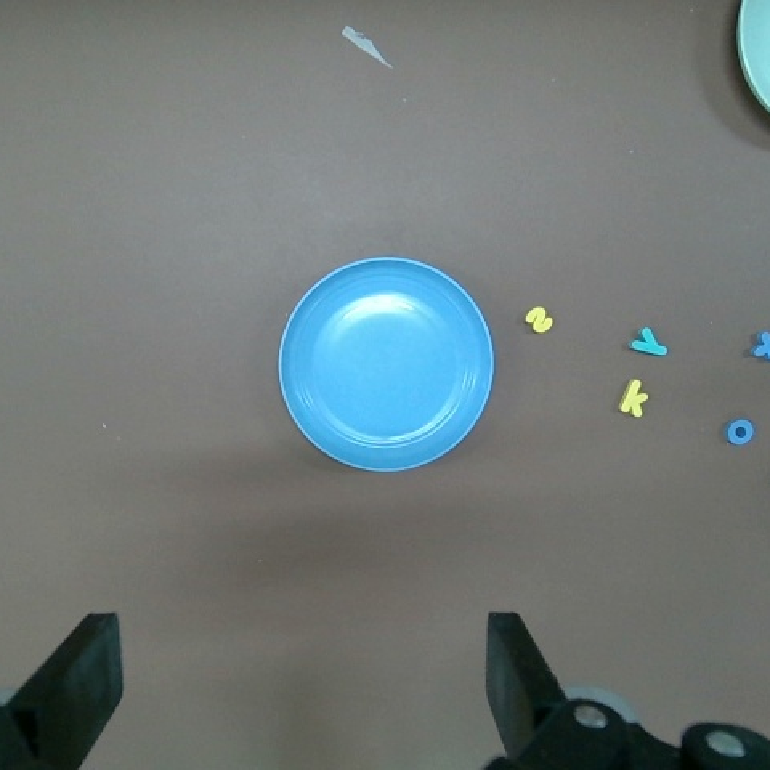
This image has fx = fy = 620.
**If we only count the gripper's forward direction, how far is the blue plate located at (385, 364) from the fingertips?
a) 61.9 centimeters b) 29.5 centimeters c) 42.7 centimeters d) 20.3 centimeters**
c

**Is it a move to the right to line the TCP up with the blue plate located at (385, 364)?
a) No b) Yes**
b

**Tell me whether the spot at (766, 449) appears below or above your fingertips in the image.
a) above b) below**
a

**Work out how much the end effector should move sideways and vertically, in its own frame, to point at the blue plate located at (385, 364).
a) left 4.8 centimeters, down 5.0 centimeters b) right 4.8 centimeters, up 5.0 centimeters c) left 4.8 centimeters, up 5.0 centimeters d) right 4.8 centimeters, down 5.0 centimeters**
b

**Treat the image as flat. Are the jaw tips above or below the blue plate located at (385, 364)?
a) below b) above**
a

